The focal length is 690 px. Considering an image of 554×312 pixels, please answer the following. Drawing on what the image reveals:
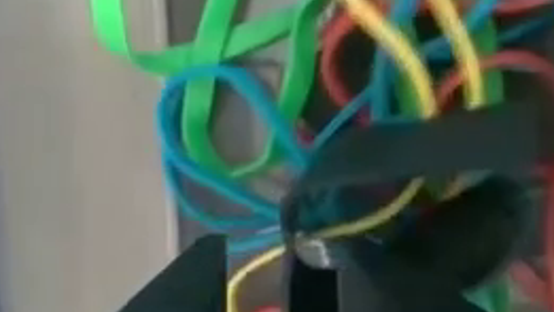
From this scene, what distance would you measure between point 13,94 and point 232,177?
2.62 inches

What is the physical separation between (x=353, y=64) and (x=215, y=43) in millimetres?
33

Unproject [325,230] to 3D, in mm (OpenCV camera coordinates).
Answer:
(8, 13, 126)

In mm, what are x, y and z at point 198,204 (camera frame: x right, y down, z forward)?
(-19, 12, 165)

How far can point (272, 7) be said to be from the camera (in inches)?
6.08

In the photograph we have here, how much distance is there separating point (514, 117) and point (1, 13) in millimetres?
131

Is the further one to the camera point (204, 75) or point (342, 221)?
point (204, 75)

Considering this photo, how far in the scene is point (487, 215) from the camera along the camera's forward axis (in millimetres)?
121

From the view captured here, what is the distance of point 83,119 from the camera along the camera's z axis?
0.173m

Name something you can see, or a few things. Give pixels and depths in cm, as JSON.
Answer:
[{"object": "bin", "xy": [448, 39], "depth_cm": 12.2}]

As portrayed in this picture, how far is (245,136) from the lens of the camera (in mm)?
160

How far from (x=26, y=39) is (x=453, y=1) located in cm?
11.0

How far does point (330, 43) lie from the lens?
0.449 feet

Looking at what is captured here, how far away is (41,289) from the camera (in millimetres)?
186

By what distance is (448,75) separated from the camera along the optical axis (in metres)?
0.125

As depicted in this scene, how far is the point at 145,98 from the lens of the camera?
16.7 centimetres
